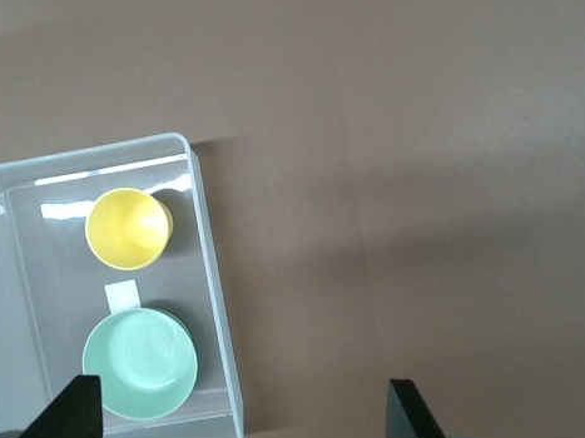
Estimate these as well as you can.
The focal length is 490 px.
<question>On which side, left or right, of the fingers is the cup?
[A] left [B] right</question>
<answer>A</answer>
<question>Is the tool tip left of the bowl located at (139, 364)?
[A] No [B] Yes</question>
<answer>A</answer>
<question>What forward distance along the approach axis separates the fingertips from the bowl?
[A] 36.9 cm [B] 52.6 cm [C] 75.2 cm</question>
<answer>A</answer>
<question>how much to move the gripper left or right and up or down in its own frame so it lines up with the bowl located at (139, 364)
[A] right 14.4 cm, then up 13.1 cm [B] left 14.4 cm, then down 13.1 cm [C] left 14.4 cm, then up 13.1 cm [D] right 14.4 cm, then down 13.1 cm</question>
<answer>B</answer>
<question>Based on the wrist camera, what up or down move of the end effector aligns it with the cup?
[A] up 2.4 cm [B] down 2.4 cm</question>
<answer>A</answer>
